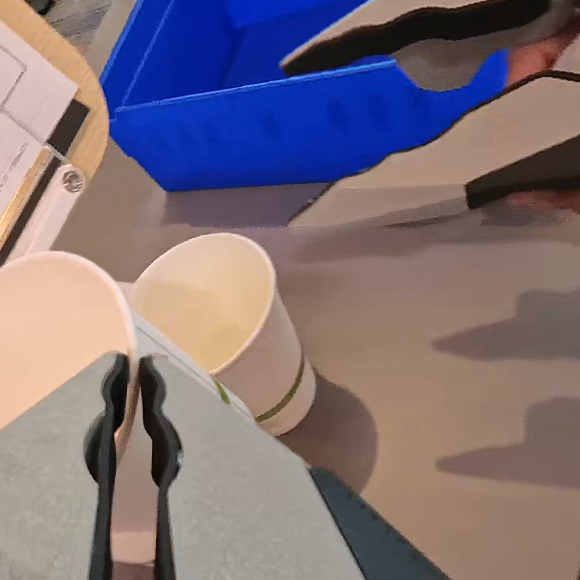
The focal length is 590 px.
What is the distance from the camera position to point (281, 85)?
38.7cm

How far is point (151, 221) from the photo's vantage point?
526mm

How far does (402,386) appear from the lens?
36.5cm

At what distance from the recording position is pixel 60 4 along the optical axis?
274.7cm

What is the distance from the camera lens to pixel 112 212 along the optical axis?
55.3 cm

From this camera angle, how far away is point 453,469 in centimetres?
32.9

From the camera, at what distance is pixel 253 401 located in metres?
0.319

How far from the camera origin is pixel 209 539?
0.077 m

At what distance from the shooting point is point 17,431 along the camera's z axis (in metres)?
0.092
